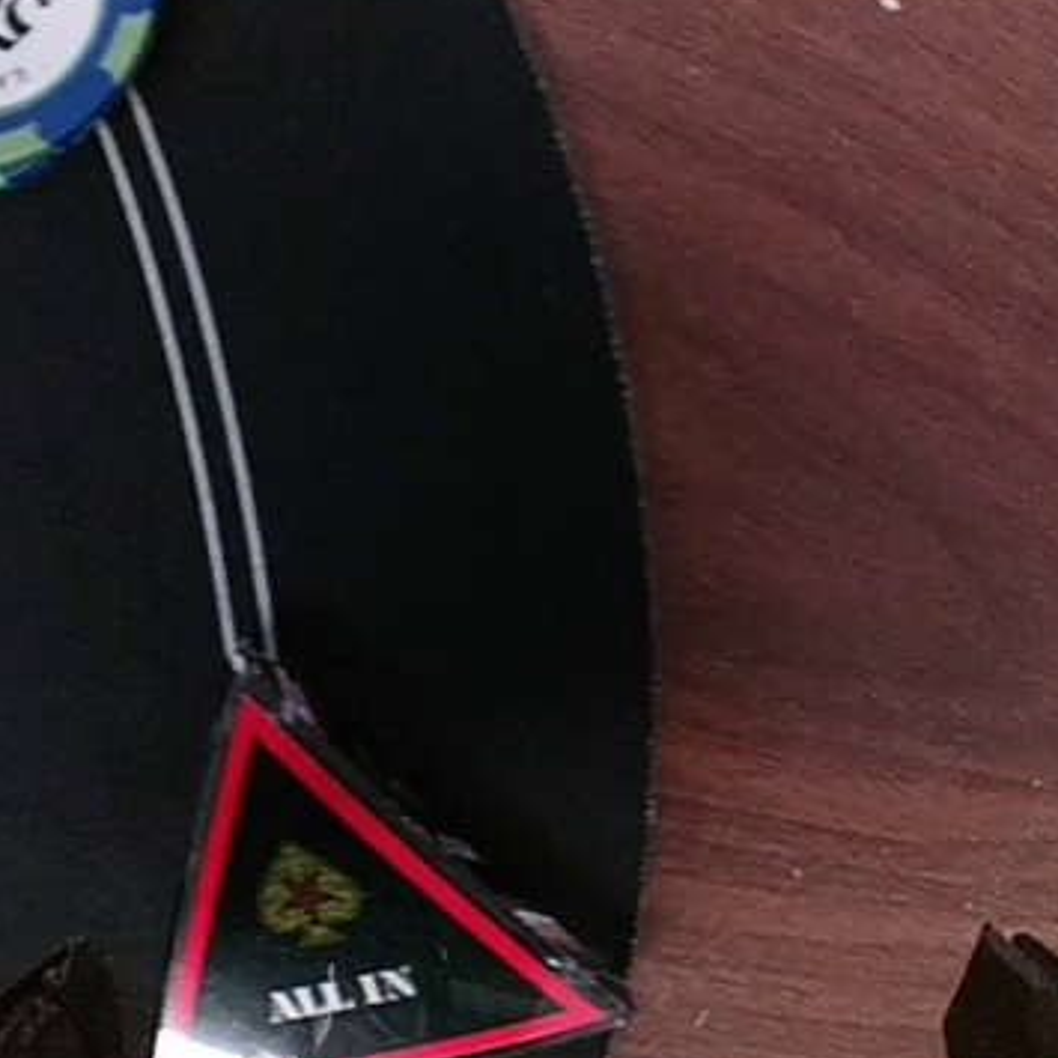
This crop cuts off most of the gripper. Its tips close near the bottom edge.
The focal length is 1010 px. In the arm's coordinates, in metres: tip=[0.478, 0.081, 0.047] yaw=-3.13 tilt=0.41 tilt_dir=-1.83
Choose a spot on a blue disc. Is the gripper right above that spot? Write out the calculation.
Blue disc: pixel (4, 28)
Spot straight below the gripper: (527, 927)
Error right in the picture ≈ -0.062 m
Error up in the picture ≈ 0.109 m
Picture right, in the arm's axes = (cos(yaw), sin(yaw)) = (cos(-3.13), sin(-3.13)) = (-1.000, -0.012)
Picture up, in the arm's axes = (-sin(yaw), cos(yaw)) = (0.012, -1.000)
Move = error right * picture right + error up * picture up = -0.062 * (-1.000, -0.012) + 0.109 * (0.012, -1.000) = (0.063, -0.108) m
New position = tip + move = (0.478, 0.081) + (0.063, -0.108) = (0.541, -0.027) m
Distance to move = sqrt(0.063^2 + (-0.108)^2) = 0.125 m
Lined up (within 0.02 m)? 0.125 >= 0.02, so no
